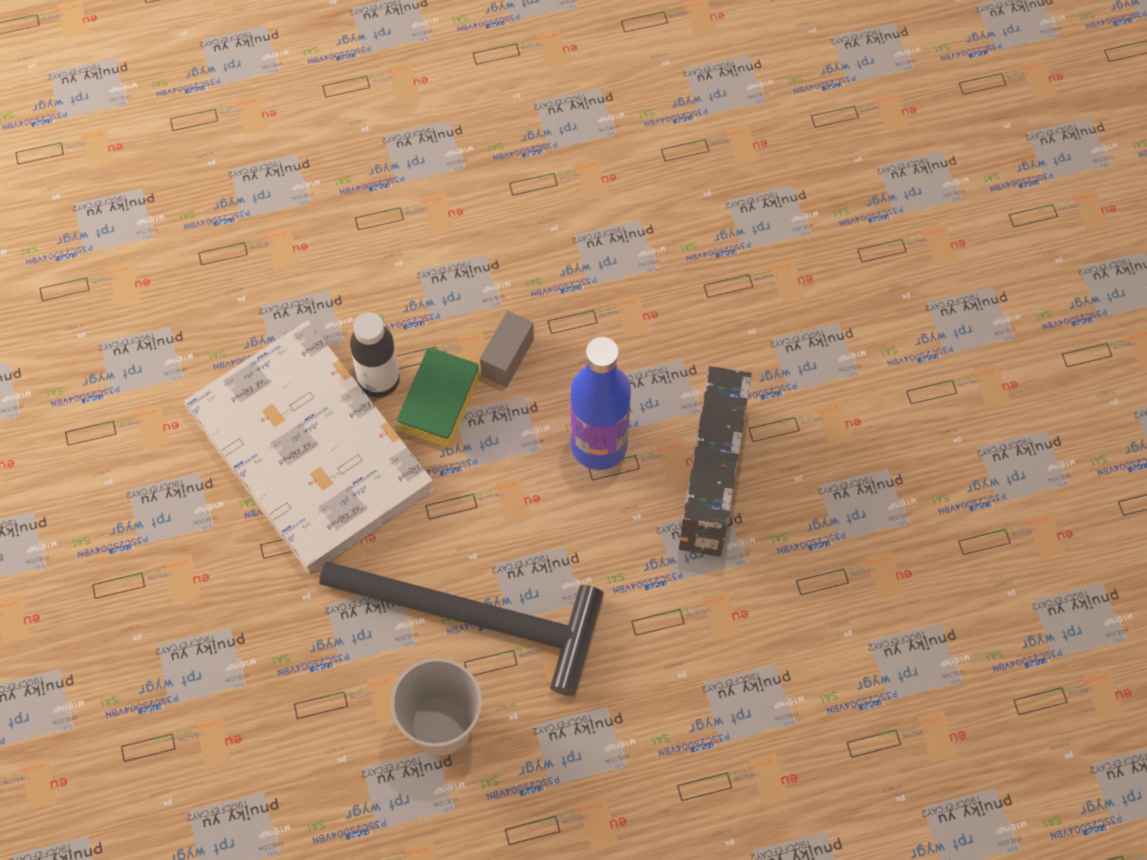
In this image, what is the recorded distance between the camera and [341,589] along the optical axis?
2162 mm

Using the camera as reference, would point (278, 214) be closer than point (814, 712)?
No

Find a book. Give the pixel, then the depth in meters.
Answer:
(309, 446), 2.209 meters

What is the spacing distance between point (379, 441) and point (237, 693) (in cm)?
29.6

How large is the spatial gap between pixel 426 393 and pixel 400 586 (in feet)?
0.697

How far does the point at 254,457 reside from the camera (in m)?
2.204

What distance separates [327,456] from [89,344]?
0.301 metres

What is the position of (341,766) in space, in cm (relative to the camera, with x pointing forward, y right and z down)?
(210.6, -23.0, 33.4)

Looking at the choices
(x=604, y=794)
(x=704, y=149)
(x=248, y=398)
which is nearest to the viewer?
(x=604, y=794)

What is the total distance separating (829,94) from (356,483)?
0.706 metres

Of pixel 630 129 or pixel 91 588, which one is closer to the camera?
pixel 91 588

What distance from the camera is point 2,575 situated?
2183mm

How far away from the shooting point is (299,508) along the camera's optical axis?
2182 millimetres

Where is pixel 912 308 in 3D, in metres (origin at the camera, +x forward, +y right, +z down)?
(2.302, 0.367, -0.132)

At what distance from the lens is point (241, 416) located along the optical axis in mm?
2222

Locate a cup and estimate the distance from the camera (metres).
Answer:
(437, 704), 2.126 metres

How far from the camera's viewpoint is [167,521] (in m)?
2.206

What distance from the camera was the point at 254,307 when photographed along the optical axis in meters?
2.302

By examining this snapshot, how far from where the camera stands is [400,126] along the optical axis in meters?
2.390
